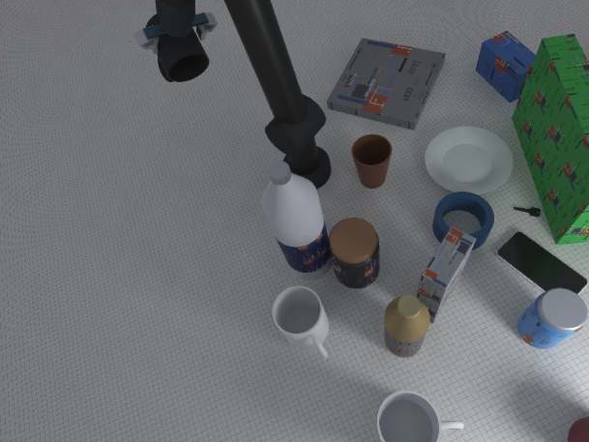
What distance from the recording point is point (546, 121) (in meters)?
0.774

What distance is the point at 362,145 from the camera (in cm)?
87.9

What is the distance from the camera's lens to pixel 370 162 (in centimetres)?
92.6

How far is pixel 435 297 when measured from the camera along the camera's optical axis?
0.657 meters

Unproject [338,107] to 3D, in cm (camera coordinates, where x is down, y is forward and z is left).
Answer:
(-26.4, 101.8, -10.5)

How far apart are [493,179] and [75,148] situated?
993 millimetres

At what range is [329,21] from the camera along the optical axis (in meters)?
1.187

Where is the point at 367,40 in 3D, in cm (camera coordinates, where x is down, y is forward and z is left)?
(-45.2, 108.8, -18.2)

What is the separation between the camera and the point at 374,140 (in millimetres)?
872

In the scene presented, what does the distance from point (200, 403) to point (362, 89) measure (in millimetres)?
745

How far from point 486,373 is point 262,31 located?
0.643 meters

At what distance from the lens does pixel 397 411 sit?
2.326ft

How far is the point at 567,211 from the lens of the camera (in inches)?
28.98
